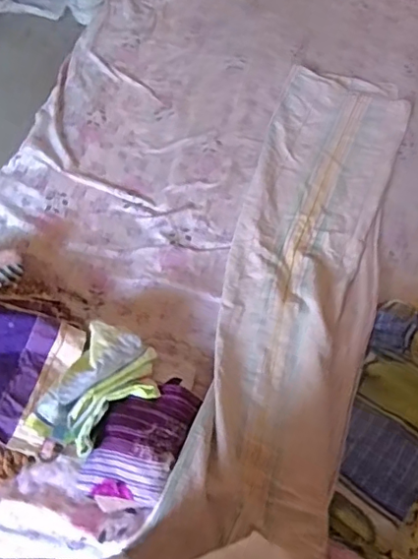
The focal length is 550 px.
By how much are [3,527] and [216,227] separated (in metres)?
0.686

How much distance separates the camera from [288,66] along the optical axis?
1375 millimetres

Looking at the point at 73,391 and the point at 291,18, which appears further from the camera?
the point at 291,18

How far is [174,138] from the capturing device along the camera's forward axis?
1295mm

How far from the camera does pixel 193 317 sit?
1.089 m

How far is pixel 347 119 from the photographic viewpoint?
129.0 centimetres

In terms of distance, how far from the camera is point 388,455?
91.7 cm

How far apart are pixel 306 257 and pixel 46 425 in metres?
0.583

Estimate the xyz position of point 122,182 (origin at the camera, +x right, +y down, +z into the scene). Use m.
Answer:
(-0.194, -0.218, 1.234)

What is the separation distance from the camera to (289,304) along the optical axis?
41.29 inches

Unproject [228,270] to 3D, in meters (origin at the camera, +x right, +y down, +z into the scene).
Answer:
(0.040, -0.019, 1.111)

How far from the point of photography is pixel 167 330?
3.537 ft

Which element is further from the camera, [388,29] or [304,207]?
[388,29]

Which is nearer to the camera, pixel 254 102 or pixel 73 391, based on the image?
pixel 73 391

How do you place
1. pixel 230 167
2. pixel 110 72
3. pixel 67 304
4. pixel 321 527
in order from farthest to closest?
pixel 110 72
pixel 230 167
pixel 67 304
pixel 321 527

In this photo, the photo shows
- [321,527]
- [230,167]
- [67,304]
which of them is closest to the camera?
[321,527]

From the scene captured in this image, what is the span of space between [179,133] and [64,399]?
70.6cm

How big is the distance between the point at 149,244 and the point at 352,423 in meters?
0.535

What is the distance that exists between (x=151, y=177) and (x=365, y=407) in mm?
677

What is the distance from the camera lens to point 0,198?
119.9 cm

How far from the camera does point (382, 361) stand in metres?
0.959

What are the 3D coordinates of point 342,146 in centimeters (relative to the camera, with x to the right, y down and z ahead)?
(31.0, -30.8, 126.4)

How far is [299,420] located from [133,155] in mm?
712
